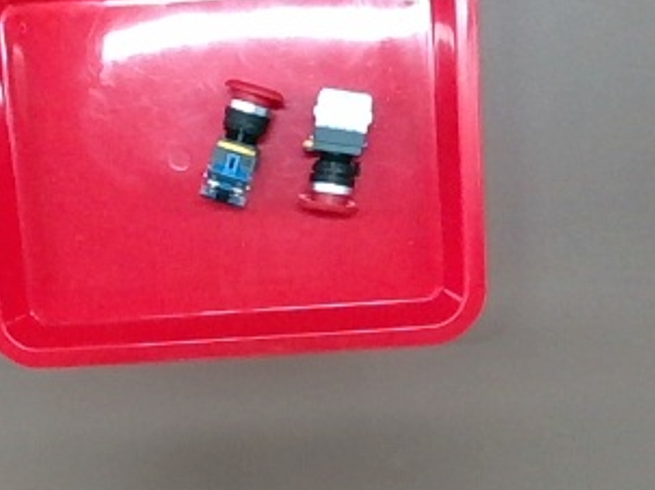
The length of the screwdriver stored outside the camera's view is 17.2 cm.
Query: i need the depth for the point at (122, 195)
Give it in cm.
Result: Depth: 56.1 centimetres.
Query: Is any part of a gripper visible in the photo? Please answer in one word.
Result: No
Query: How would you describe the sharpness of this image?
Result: Somewhat blurry
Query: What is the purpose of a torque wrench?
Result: A torque wrench is used to tighten fasteners to a specified torque.
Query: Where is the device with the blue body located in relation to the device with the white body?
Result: Next to it, on the left
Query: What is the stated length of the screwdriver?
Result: 17.2 cm
